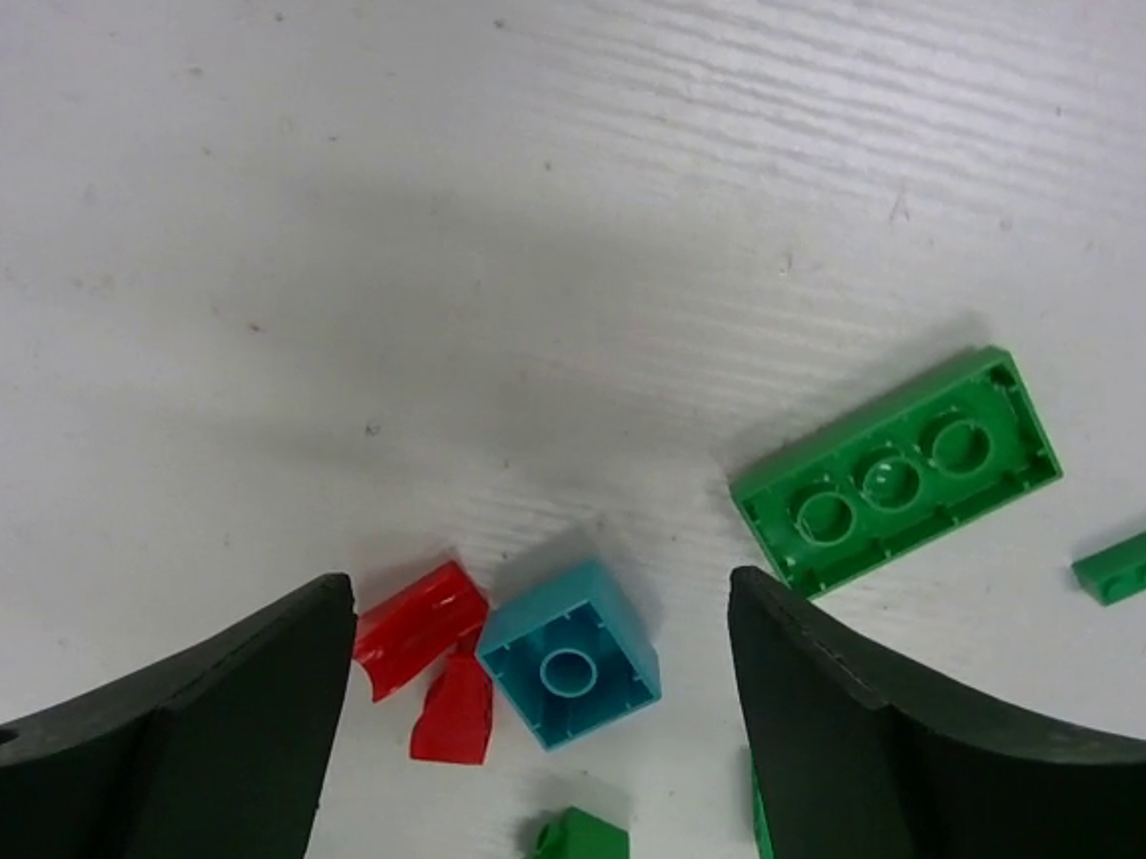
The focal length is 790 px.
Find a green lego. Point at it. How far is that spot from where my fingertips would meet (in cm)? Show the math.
Where the fingertips would meet: pixel (540, 586), depth ≈ 14.9 cm
Green lego: pixel (951, 447), depth ≈ 17.1 cm
Ahead = object depth - fingertip depth = 17.1 - 14.9 = 2.2 cm
Right of the fingertips ≈ 8.9 cm
Down from the fingertips ≈ -2.7 cm
Total distance = √(ahead² + right² + down²) = √(2.2² + 8.9² + (-2.7)²) = 9.6 cm
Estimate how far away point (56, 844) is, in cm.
6.3
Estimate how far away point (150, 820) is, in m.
0.077
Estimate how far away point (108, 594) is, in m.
0.206
